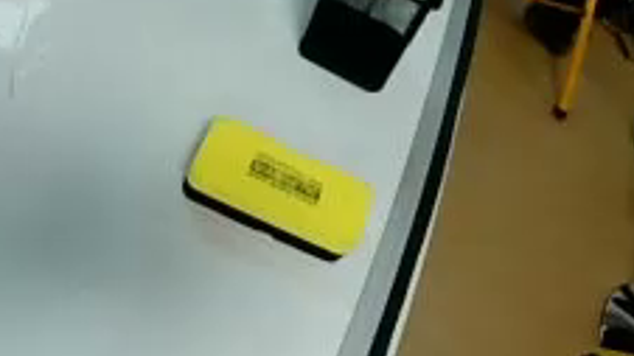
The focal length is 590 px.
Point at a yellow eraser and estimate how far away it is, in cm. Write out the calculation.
Pixel: (245, 175)
Endpoints: (196, 151), (364, 230)
Size in pixels = √((364 - 196)² + (230 - 151)²) = 186 px
True size ≈ 11.1 cm
Distance from the camera = focal length × true size / size in pixels = 590 × 11.1 / 186 = 35.2 cm
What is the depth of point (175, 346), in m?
0.30
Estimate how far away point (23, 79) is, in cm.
37.1
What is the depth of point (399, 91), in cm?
45.5
